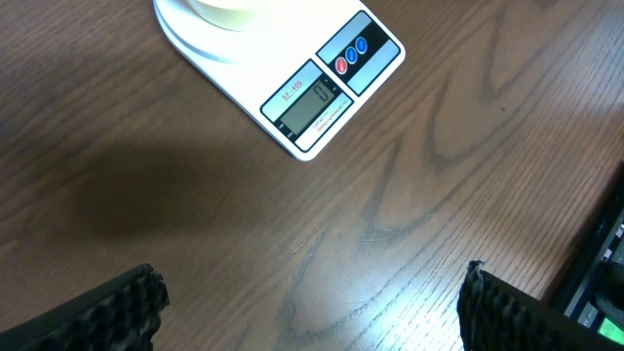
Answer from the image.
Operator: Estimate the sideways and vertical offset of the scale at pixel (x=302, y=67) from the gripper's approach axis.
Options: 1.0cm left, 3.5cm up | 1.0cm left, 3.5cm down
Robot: 1.0cm left, 3.5cm up
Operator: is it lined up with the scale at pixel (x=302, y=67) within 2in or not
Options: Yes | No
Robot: Yes
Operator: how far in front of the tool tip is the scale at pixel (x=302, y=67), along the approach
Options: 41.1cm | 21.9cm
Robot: 21.9cm
